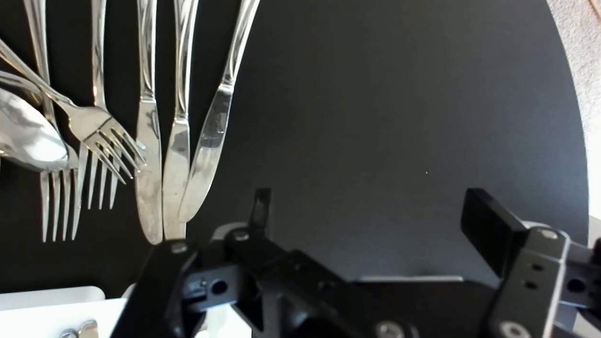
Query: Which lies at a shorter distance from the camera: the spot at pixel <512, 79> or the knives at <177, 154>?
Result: the knives at <177, 154>
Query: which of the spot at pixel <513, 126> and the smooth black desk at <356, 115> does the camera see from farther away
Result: the spot at pixel <513, 126>
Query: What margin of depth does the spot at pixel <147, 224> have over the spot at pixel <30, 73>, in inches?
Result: 2 inches
